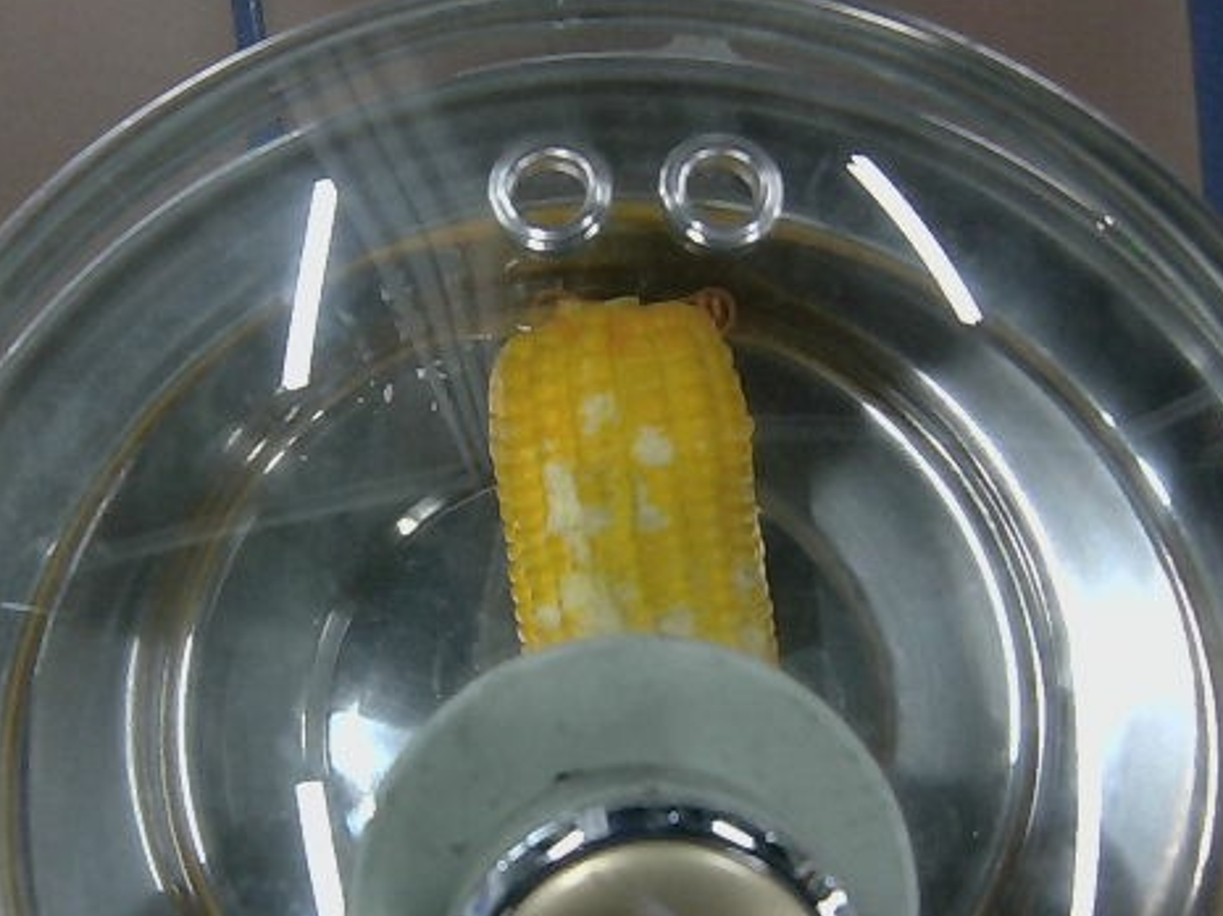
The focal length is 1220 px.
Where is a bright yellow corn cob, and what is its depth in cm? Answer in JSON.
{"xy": [622, 427], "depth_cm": 22.2}
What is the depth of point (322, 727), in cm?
27.3
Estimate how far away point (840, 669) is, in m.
0.28
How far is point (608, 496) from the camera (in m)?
0.22
